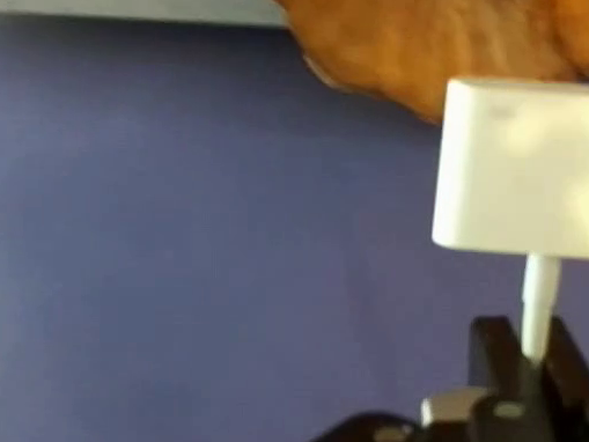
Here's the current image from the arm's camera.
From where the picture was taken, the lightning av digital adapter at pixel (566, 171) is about 127 millimeters away.
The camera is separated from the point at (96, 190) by 397 millimeters.
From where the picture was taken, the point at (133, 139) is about 417 millimeters away.
